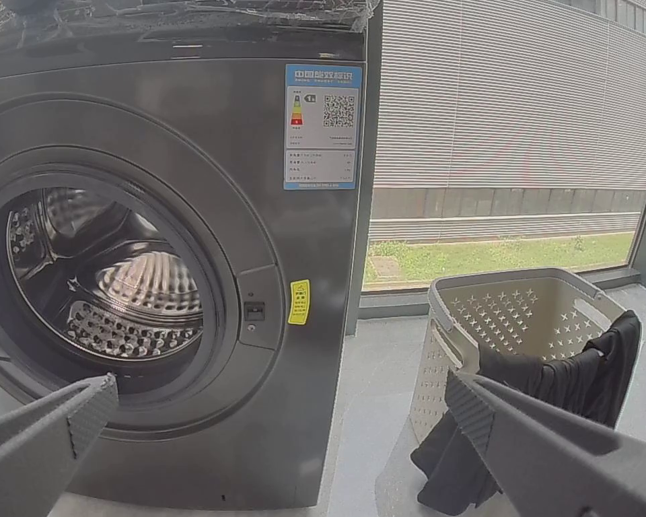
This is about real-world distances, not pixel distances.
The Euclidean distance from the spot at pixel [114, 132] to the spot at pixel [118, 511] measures 67.8cm.
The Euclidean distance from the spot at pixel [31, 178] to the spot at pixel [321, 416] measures 44.9cm.
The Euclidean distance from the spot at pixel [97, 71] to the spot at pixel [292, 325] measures 31.7cm.
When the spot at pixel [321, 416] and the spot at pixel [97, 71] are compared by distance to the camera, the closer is the spot at pixel [97, 71].
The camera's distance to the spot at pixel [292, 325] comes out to 38.4cm.
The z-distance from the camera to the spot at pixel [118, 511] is 52.3cm.
